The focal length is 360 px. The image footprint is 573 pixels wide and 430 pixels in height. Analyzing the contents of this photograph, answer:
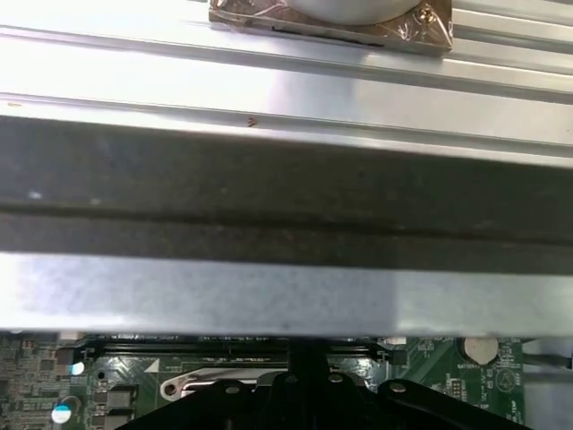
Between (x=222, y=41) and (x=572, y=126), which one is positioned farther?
(x=572, y=126)

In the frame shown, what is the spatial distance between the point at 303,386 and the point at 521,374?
157 mm

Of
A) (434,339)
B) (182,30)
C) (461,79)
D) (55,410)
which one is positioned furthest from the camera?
(461,79)

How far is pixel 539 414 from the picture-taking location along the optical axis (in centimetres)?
21.0

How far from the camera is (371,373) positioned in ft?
0.57

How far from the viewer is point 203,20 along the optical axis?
0.711 feet

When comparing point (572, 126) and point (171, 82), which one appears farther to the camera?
point (572, 126)

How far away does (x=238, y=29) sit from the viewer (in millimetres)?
219

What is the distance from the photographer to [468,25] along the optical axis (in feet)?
0.81

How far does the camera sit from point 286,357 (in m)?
0.18

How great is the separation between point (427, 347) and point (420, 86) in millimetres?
165

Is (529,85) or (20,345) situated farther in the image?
(529,85)

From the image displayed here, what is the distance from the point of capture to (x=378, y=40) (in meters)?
0.23

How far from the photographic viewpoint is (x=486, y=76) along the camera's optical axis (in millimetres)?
243

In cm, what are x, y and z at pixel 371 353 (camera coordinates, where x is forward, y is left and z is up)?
(17.1, -4.2, -6.5)

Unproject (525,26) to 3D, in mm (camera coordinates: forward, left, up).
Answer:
(252, -172, 138)

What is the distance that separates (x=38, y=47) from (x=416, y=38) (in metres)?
0.23

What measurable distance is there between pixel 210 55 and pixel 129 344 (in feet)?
0.55

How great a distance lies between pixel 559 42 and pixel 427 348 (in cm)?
24.0

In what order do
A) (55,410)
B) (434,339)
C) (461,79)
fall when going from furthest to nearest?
1. (461,79)
2. (434,339)
3. (55,410)

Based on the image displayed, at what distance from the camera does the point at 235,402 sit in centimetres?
10.3

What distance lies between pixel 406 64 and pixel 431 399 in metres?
0.21

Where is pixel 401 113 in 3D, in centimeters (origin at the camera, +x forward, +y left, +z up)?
(23.0, -7.6, 6.9)
